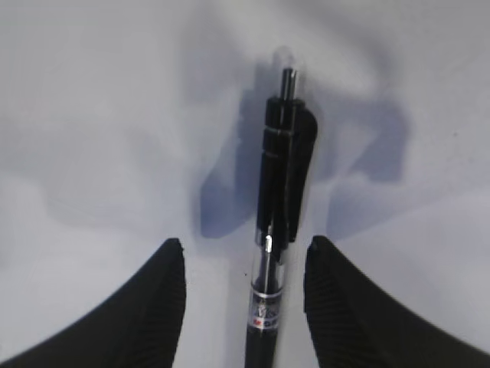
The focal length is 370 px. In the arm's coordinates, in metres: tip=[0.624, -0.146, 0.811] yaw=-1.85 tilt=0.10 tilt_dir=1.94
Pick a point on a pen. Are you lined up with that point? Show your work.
Pen: pixel (277, 231)
Where the gripper would land: (245, 224)
Gap right in the picture ≈ 0.011 m
Gap up in the picture ≈ 0.004 m
Picture right, in the arm's axes = (cos(yaw), sin(yaw)) = (cos(-1.85), sin(-1.85)) = (-0.276, -0.961)
Picture up, in the arm's axes = (-sin(yaw), cos(yaw)) = (0.961, -0.276)
Move = gap right * picture right + gap up * picture up = 0.011 * (-0.276, -0.961) + 0.004 * (0.961, -0.276) = (0.001, -0.012) m
Goal = tip + move = (0.624, -0.146) + (0.001, -0.012) = (0.625, -0.158) m
Length of the move = sqrt(0.001^2 + (-0.012)^2) = 0.012 m
Lined up (within 0.02 m)? 0.012 < 0.02, so yes
